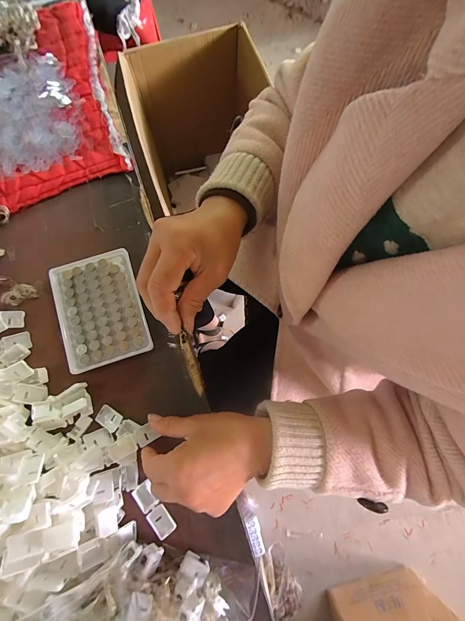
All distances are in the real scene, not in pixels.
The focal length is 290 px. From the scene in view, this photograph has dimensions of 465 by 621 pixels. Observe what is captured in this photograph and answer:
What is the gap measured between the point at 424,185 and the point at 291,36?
1.702 m

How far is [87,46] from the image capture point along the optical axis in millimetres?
425

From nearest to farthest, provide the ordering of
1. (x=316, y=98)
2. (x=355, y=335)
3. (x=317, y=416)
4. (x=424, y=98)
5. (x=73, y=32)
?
(x=424, y=98) < (x=316, y=98) < (x=355, y=335) < (x=317, y=416) < (x=73, y=32)

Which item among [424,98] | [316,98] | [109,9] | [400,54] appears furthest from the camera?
[109,9]

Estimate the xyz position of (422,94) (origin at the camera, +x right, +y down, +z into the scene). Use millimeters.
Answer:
(98, -111, 151)

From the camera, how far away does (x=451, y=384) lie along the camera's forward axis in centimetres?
19.0

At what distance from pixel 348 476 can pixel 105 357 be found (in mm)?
275

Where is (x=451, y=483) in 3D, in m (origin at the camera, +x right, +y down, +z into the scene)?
(0.194, 0.153, 0.260)

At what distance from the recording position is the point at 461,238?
0.184 m

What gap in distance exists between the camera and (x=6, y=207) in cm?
37.3

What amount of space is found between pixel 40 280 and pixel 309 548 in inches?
43.37

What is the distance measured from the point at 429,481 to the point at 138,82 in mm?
992

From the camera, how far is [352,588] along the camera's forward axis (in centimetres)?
88.6

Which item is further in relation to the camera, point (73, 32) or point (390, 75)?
point (73, 32)

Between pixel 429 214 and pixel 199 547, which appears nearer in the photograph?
pixel 429 214

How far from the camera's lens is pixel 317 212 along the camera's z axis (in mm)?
213

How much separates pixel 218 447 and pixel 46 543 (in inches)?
6.47

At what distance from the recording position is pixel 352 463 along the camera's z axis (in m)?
0.258

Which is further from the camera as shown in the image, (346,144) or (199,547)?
(199,547)

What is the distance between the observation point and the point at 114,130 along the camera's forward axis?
0.404 metres

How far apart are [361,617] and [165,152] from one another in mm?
1481

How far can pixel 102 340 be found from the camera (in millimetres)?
333

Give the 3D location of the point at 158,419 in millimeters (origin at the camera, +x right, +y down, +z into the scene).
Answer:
(-77, 113, 305)
